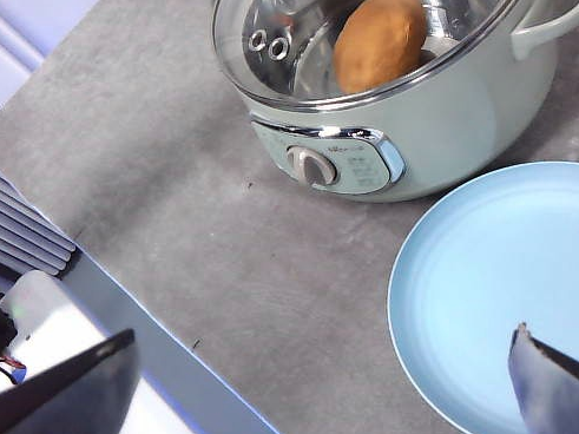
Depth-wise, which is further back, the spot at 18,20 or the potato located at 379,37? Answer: The spot at 18,20 lies farther out.
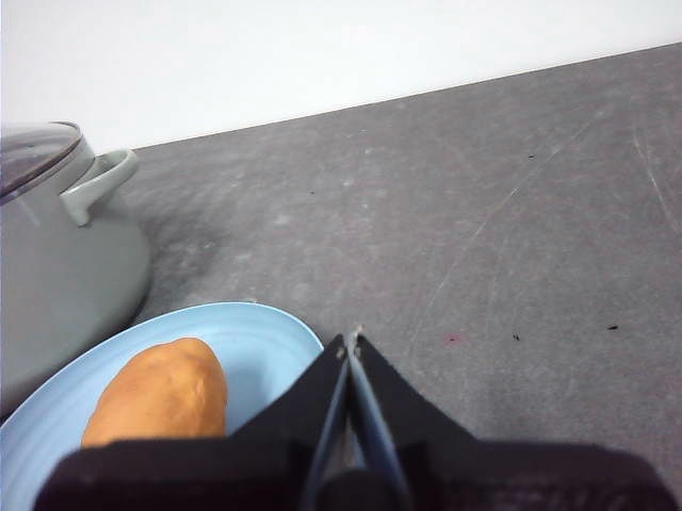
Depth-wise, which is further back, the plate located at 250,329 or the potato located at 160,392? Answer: The plate lies farther out.
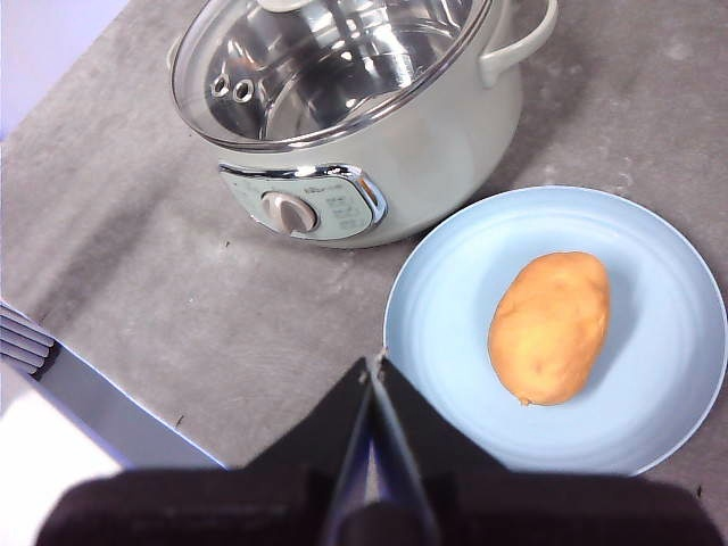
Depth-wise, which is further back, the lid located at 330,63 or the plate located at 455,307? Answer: The lid lies farther out.
